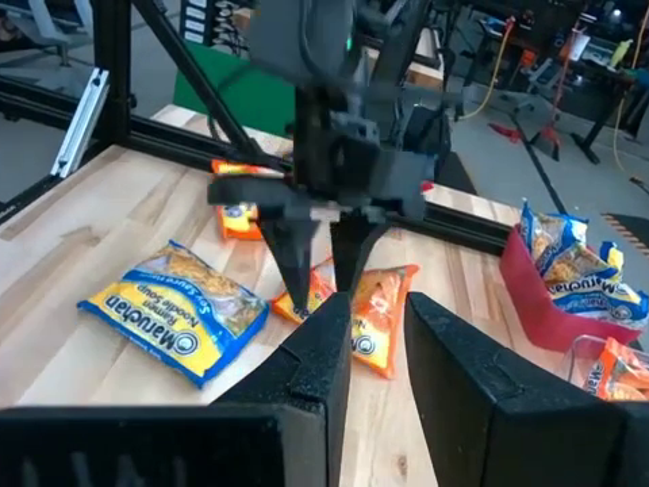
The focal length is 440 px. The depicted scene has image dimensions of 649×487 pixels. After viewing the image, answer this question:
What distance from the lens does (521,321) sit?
0.552 metres

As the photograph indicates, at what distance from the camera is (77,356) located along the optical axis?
0.376 metres

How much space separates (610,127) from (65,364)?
550.6 centimetres

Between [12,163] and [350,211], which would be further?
[12,163]

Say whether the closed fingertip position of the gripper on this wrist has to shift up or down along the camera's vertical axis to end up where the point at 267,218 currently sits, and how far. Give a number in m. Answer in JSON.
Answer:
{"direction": "up", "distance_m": 0.036}

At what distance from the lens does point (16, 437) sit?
0.036m

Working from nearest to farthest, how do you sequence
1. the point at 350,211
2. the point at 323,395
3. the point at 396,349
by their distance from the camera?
1. the point at 323,395
2. the point at 350,211
3. the point at 396,349

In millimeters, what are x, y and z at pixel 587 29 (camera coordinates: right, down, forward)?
(2103, -1713, 3391)

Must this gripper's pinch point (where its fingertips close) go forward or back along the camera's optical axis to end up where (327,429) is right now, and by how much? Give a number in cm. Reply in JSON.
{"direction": "back", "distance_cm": 4.3}

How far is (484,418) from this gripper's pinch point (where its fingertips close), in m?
0.049

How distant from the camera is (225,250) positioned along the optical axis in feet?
1.731

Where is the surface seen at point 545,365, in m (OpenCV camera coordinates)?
(0.257, 0.142, 0.500)

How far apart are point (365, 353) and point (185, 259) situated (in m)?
0.203

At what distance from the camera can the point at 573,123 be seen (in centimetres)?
436.7

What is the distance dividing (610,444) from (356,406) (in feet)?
1.276

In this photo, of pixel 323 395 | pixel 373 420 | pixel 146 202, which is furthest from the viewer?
pixel 146 202

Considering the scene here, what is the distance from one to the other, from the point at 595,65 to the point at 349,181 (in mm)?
4213

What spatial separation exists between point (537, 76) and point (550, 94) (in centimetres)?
21.5

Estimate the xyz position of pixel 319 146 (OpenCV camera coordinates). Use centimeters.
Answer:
(-0.3, -6.9, 31.6)

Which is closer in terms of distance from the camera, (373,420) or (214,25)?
(373,420)

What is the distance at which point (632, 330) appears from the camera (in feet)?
1.537

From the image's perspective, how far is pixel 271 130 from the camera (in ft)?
5.410

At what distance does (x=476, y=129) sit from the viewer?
3.845 m

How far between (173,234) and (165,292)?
132mm

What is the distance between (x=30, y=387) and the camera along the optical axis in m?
0.347

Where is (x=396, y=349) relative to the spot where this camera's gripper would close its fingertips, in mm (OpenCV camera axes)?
(62, 95, 360)

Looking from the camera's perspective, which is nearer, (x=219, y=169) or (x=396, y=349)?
(x=396, y=349)
